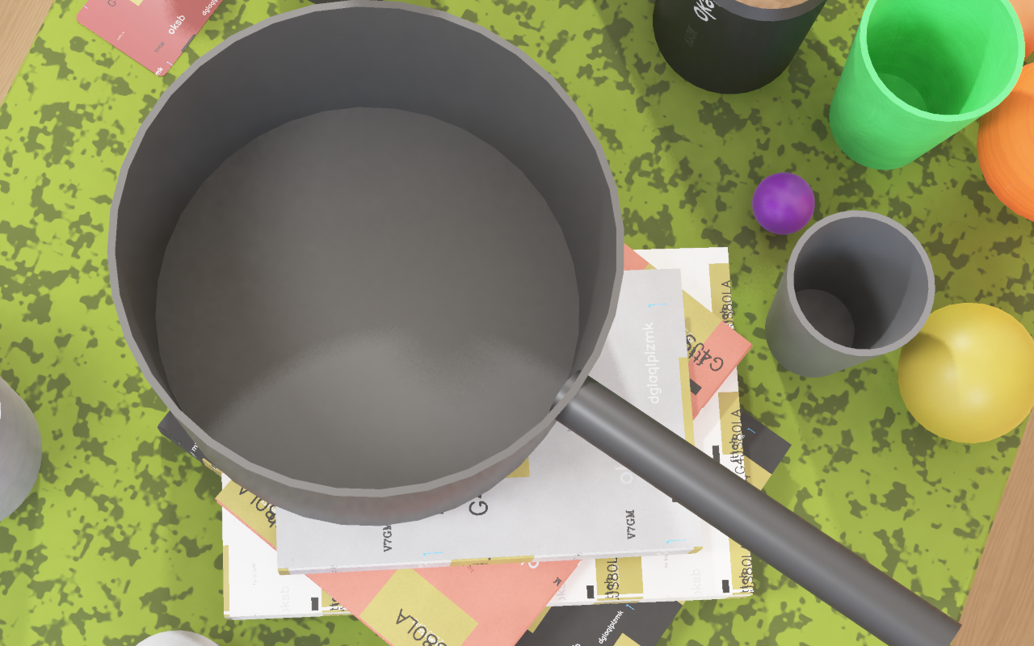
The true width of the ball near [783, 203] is 3.0 cm.
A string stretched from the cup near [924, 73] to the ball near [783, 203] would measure 10.5 cm.
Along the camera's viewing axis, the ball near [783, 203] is 91.6 cm out.
